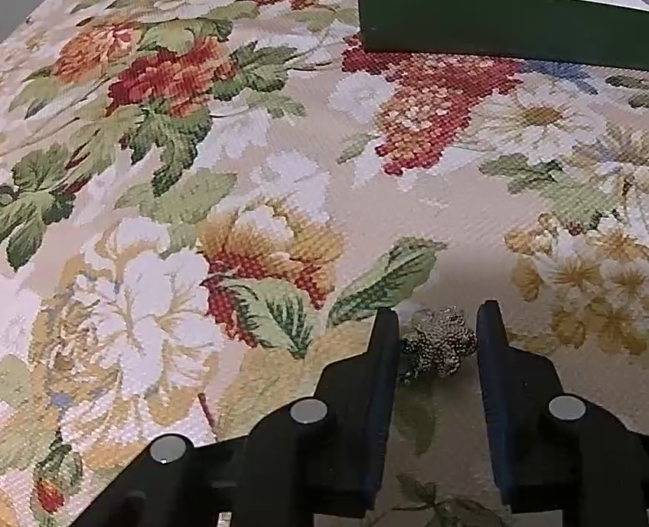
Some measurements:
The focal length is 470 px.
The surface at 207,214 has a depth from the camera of 165 mm.
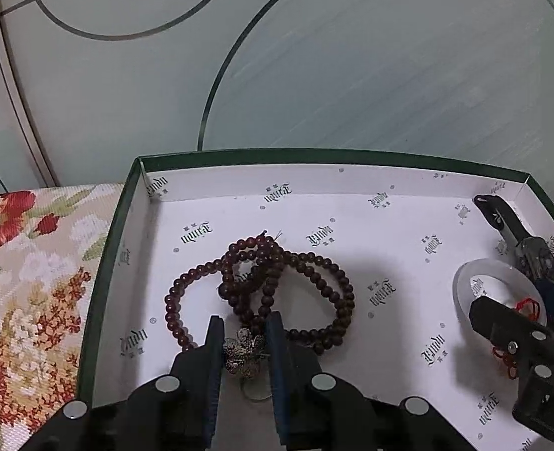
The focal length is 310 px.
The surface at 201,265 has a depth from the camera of 149 mm.
